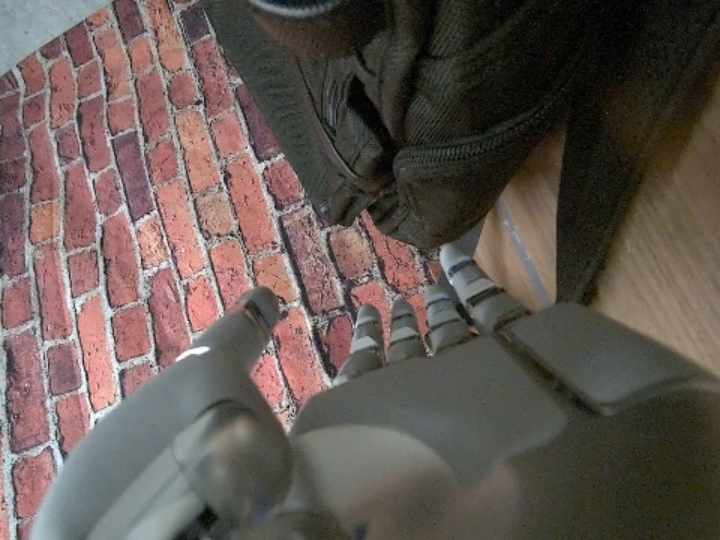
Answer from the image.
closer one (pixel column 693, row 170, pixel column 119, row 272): Pixel column 693, row 170
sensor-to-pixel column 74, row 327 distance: 58.8 centimetres
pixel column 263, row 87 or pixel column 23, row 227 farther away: Pixel column 23, row 227
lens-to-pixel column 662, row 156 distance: 14.2 centimetres
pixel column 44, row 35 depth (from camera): 87.9 centimetres
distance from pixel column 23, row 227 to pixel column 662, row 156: 95.1 centimetres
